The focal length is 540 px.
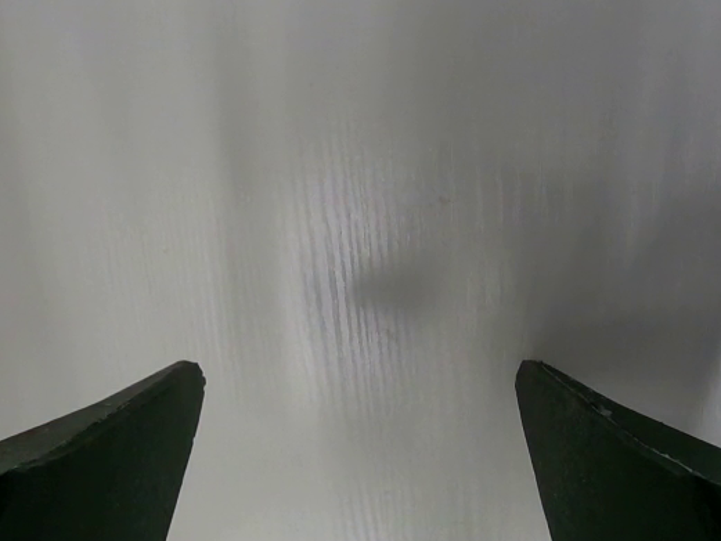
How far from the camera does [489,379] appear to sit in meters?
0.154

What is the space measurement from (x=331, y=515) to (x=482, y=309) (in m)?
0.103

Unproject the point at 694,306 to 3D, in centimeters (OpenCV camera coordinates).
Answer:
(7.9, 0.8, 12.5)

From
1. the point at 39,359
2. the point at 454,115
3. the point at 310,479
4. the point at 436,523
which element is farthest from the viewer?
the point at 39,359

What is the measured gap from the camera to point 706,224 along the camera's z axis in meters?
0.120

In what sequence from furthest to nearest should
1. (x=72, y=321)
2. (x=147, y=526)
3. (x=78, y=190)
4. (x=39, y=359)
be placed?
1. (x=39, y=359)
2. (x=72, y=321)
3. (x=78, y=190)
4. (x=147, y=526)

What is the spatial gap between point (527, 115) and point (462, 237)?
0.035 meters

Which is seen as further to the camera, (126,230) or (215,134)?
(126,230)

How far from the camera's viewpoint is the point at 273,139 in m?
0.171

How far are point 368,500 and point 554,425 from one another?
0.091 metres

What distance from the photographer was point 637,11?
0.387 feet

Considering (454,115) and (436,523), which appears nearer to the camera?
(454,115)

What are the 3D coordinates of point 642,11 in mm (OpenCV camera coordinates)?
(61, -56, 117)

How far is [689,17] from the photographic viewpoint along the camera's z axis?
0.373 feet

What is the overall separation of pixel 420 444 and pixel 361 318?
4.5 cm

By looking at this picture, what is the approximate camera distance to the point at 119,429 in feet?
0.334

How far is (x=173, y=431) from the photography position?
0.423 feet

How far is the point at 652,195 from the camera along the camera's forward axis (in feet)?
0.407

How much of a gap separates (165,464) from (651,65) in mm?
141

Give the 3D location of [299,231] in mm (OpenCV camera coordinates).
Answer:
(-19, -12, 174)

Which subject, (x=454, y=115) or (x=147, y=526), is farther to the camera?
(x=454, y=115)

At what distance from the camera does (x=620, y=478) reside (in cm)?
8.7

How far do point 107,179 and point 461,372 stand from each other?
0.154 metres
